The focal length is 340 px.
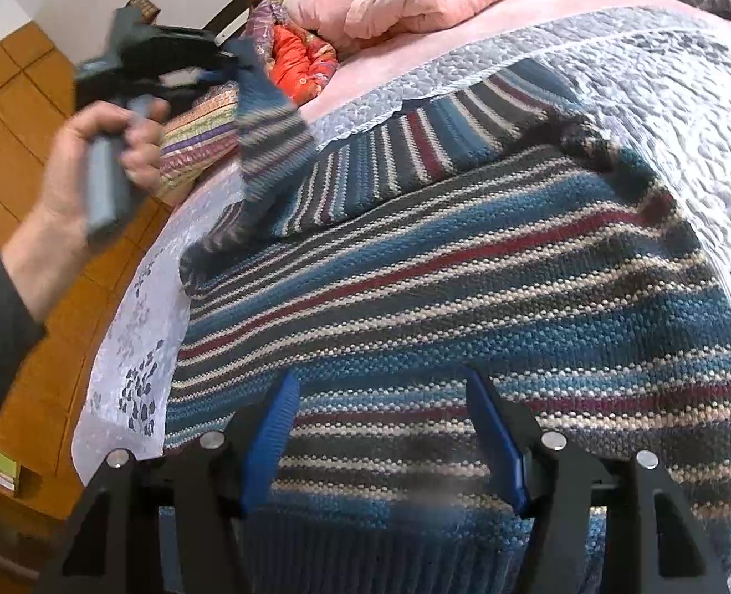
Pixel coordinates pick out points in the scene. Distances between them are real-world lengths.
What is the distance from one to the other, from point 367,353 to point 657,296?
0.184 m

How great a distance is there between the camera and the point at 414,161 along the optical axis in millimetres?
313

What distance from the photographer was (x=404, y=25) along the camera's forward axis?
65.9 centimetres

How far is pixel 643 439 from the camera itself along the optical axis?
11.0 cm

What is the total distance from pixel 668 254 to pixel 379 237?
22.2cm

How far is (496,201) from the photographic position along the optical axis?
228 millimetres

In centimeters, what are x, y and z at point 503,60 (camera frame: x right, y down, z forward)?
(19.2, -33.8, 36.9)

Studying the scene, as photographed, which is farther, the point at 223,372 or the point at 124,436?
the point at 124,436

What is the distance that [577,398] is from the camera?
0.455 feet

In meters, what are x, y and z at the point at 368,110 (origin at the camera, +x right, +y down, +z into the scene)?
(0.002, -0.313, 0.512)

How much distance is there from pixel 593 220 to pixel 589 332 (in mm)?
72

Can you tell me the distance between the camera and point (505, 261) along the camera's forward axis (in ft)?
0.662

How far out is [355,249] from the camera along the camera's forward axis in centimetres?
29.8

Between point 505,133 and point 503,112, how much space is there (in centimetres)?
4.5

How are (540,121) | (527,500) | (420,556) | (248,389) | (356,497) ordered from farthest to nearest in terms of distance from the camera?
(248,389)
(540,121)
(356,497)
(420,556)
(527,500)

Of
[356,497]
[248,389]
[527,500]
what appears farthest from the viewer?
[248,389]

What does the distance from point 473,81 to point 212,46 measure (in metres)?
0.340

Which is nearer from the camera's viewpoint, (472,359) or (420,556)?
(420,556)

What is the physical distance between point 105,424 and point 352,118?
73.9 cm

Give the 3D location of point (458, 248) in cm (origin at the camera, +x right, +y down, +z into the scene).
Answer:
(6.4, -3.4, 22.8)

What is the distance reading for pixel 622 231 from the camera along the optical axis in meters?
0.152

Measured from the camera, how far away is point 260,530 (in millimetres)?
193

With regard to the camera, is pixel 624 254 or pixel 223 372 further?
pixel 223 372
